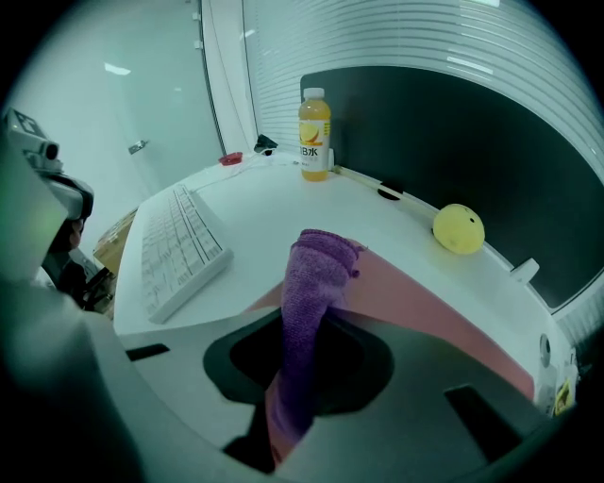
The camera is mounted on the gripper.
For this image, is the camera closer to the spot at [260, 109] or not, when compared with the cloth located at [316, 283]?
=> No
